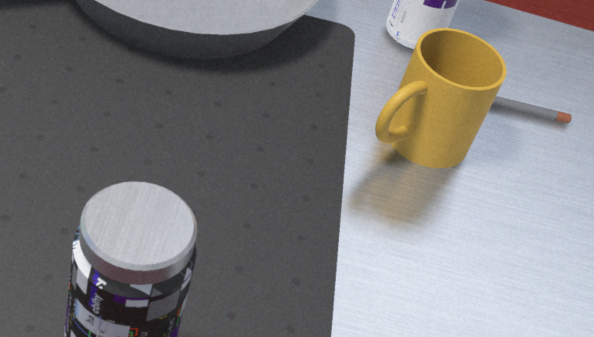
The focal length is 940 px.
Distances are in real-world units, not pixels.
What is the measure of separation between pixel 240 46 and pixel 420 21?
6.49 inches

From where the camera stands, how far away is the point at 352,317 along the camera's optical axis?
2.023ft

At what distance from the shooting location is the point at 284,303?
61.0 centimetres

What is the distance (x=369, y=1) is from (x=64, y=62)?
298 millimetres

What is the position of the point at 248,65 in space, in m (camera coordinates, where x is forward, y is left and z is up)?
(0.767, 0.040, 0.084)

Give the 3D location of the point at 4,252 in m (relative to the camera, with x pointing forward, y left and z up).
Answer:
(0.589, 0.182, -0.052)

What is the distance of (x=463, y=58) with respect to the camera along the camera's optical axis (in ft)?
2.42

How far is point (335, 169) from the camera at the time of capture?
0.71 metres

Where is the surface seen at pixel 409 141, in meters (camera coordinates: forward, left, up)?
(0.725, -0.086, 0.021)

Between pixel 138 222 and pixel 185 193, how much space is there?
7.99 inches

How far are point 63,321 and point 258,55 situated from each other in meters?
0.30

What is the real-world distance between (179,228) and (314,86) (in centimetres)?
33.4

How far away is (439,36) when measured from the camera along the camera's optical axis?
72.5 centimetres

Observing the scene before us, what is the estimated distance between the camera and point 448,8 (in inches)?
31.64

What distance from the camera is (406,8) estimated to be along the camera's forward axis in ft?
2.66

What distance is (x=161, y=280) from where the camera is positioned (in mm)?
448

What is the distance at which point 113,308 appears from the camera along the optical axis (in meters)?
0.46

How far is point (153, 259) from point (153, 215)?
0.03 meters
